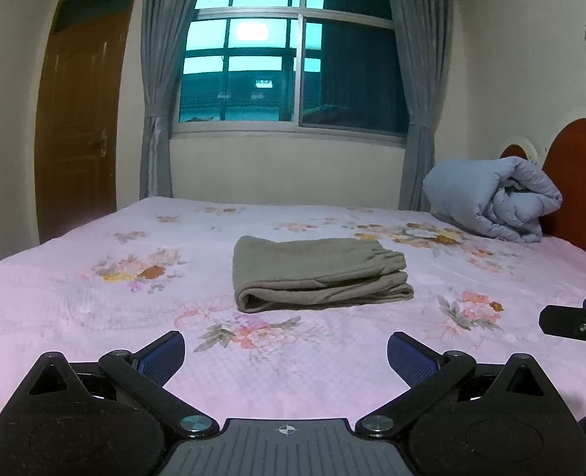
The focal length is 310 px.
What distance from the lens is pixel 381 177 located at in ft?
6.632

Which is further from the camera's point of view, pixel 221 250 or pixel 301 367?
pixel 221 250

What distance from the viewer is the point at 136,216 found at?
1.061 m

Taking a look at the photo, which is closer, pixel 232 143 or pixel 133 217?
pixel 133 217

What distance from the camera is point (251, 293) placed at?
42.0 cm

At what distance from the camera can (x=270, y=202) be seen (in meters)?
1.997

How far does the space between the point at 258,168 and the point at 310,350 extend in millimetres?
1740

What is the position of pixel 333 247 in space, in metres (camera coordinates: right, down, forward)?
(0.079, 0.018, 0.605)

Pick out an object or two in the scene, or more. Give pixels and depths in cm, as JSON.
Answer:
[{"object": "grey-green cloth pants", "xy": [320, 274], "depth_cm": 45.3}, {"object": "pink flowered bed", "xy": [80, 305], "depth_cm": 39.2}]

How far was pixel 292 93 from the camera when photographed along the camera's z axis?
1946 mm

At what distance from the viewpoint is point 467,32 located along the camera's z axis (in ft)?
5.456

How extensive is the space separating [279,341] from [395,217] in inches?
43.34

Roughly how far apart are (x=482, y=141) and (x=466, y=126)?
0.774 feet

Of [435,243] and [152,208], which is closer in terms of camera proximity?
[435,243]

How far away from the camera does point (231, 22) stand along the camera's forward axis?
5.880 feet

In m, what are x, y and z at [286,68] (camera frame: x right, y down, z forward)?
(-0.038, -1.165, 1.905)

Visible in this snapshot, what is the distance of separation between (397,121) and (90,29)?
2.429m

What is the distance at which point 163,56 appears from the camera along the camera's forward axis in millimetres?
1610
